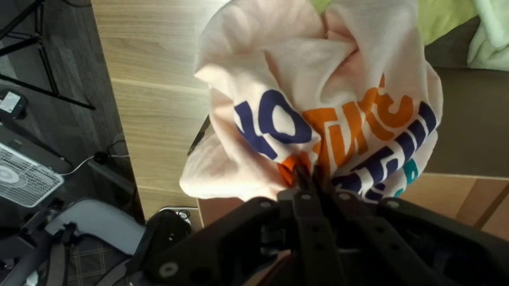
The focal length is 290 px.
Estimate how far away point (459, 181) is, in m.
0.564
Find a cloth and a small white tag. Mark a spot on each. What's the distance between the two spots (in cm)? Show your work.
Cloth: at (336, 120), depth ≈ 16.9 cm
Small white tag: at (8, 104), depth ≈ 156.7 cm
Offset in the image plane ≈ 139.1 cm
Depth offset = 156.7 - 16.9 = 139.8 cm
Distance = √(offset in the image plane² + depth offset²) = √(139.1² + 139.8²) = 197.2 cm
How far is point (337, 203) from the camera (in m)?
0.124
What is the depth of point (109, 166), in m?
1.762
